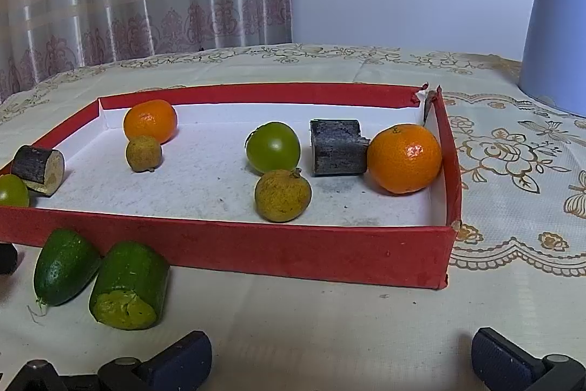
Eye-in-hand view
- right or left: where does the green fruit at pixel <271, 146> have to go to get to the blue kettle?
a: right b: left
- a
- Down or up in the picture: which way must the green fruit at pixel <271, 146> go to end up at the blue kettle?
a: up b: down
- a
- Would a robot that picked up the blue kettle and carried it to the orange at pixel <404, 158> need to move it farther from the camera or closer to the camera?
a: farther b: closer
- b
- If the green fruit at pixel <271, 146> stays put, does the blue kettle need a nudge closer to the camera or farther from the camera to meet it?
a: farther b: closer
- b
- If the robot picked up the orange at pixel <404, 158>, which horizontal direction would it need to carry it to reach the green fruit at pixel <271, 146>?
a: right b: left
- b
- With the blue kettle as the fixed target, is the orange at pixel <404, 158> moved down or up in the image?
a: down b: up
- b
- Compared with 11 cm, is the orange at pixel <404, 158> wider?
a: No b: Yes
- a
